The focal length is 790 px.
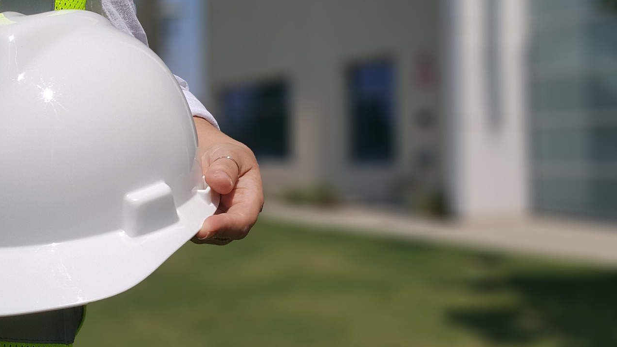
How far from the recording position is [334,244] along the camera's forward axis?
35.7ft

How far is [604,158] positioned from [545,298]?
6021 millimetres

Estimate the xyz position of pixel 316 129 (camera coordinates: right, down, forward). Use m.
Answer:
(0.19, -1.02, 18.33)

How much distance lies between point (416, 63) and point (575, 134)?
3581mm

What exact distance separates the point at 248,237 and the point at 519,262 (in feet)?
13.3

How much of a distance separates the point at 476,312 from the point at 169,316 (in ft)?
8.61

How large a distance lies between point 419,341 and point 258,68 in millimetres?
15775

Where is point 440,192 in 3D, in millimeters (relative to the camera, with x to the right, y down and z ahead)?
(2344, 337, 14133)

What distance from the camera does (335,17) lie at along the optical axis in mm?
17429

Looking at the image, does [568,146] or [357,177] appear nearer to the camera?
[568,146]

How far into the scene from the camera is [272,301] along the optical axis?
7386 mm

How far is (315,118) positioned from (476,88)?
19.2 ft

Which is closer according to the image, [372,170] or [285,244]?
[285,244]

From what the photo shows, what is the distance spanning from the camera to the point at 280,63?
1999 cm

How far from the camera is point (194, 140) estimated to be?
3.95 ft

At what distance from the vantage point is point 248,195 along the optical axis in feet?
4.12

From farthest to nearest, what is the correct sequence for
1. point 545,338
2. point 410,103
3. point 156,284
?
1. point 410,103
2. point 156,284
3. point 545,338

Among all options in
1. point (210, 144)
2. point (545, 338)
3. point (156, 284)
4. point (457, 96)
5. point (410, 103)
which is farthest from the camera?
point (410, 103)

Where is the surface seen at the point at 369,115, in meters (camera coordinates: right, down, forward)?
(1.31, -1.25, 17.18)

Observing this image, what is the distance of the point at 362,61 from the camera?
17.2 metres

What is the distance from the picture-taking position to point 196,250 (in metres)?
10.4

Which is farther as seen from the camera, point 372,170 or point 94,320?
point 372,170

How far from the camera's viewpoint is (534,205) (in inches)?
539
